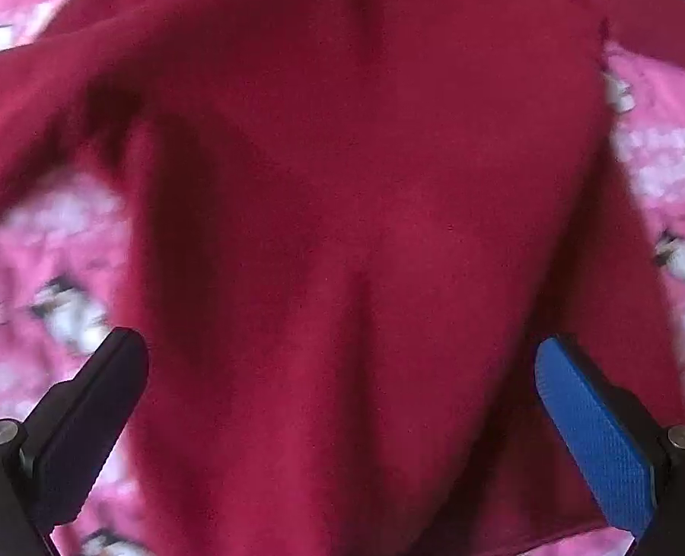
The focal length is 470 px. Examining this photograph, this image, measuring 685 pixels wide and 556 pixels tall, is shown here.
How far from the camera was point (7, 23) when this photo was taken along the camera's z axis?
0.851 feet

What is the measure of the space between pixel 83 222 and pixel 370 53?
7.92 inches

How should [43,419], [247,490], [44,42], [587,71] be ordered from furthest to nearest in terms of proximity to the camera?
[587,71], [44,42], [247,490], [43,419]

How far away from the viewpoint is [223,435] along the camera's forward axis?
0.21 metres

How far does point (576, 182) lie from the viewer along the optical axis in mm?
236

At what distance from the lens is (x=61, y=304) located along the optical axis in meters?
0.22

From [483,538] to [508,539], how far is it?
12 millimetres

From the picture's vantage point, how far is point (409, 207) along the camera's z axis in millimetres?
245

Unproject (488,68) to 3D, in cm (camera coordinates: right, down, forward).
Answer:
(9.4, -13.0, 26.7)

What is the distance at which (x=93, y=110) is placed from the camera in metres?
0.22

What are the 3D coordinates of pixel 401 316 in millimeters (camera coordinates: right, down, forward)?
(26, 18, 210)

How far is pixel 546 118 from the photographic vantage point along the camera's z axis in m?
0.25

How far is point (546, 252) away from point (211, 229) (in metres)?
0.17

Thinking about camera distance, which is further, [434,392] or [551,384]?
[434,392]

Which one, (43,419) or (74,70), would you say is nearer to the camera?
(43,419)

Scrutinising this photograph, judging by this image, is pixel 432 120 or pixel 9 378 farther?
pixel 432 120

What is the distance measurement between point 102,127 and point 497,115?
23.2 centimetres

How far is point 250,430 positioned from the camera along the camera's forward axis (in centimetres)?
20.9

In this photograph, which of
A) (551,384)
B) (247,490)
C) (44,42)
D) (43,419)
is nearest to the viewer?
(43,419)

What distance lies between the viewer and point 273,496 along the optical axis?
0.594 feet

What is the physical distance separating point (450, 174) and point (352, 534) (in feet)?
0.61

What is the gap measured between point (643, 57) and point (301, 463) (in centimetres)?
37.5

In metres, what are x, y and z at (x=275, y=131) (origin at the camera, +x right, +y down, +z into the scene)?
(-0.039, -0.084, 0.260)
